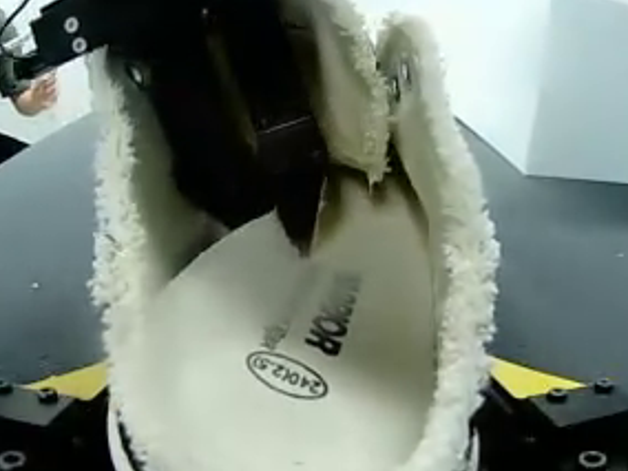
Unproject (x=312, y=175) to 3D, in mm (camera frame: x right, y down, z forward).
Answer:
(0, -19, 148)

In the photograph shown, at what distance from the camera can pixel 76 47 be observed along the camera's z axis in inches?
4.89

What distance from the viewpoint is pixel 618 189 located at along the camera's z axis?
305 millimetres

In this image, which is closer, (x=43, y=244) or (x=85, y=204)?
(x=43, y=244)

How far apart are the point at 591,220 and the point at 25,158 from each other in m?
0.392

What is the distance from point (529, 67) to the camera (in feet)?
0.992

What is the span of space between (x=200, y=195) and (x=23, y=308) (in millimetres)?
81

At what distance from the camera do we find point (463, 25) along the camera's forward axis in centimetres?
43.8

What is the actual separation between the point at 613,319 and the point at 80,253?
8.96 inches

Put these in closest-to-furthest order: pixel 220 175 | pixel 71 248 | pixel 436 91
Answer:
pixel 436 91 < pixel 220 175 < pixel 71 248

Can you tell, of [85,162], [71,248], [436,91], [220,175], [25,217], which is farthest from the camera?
[85,162]

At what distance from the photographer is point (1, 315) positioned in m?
0.142

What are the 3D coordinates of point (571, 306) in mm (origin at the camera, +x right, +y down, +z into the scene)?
(106, 31, 169)

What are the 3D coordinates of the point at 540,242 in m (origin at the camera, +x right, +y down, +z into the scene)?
(0.117, 0.005, 0.221)

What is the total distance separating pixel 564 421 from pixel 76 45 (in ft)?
0.524

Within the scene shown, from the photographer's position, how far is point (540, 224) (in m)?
0.241

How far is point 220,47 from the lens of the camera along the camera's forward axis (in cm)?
13.3

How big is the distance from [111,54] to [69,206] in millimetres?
128

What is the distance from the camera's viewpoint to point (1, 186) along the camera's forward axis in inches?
9.65

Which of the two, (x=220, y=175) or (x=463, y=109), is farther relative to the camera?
(x=463, y=109)

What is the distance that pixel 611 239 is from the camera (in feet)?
0.745

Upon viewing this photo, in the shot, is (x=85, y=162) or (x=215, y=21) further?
(x=85, y=162)

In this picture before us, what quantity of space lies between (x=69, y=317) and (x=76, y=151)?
20.8 centimetres
